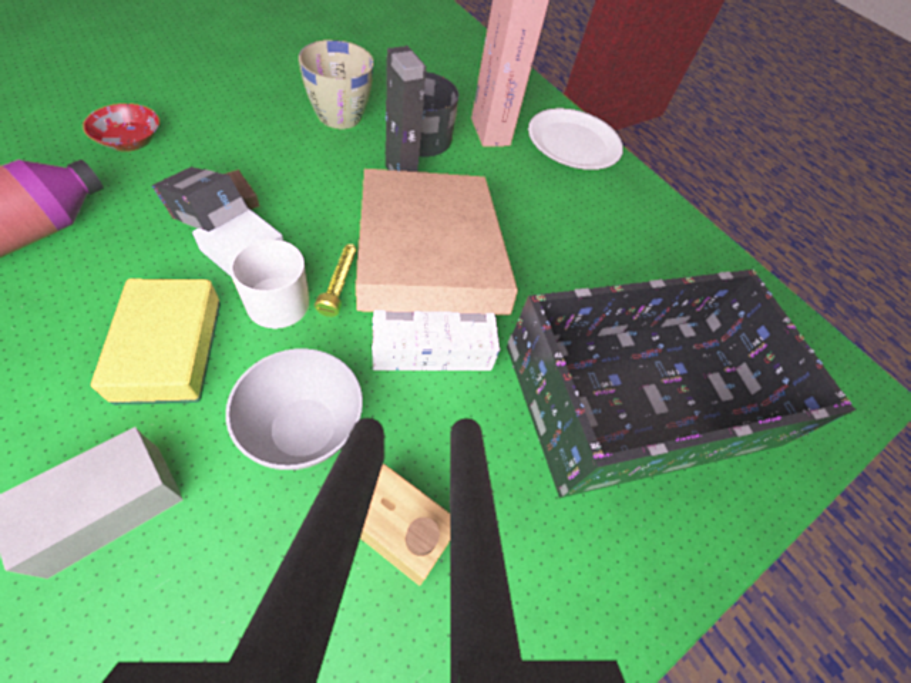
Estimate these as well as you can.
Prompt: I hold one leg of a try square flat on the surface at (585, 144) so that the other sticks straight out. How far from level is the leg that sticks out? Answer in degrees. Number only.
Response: 90

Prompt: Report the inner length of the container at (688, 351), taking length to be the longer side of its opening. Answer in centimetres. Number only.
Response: 21

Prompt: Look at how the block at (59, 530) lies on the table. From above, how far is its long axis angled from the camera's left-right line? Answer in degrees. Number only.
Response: 38

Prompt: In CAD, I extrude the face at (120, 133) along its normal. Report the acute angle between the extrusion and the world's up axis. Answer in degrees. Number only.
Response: 0

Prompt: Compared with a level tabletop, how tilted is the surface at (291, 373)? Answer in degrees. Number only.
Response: 63

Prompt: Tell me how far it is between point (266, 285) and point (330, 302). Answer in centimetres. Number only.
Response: 7

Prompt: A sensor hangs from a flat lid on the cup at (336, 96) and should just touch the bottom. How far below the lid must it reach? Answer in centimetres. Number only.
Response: 7

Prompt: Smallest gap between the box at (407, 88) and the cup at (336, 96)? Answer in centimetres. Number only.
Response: 7

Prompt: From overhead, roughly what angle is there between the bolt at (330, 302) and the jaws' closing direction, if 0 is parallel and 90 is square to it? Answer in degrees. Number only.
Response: 80

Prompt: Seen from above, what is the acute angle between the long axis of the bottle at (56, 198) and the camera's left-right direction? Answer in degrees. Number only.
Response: 50

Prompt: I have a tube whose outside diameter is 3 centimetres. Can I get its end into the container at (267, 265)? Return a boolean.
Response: true

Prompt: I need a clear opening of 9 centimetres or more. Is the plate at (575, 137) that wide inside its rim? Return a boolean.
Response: true

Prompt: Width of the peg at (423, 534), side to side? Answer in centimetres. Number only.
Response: 2

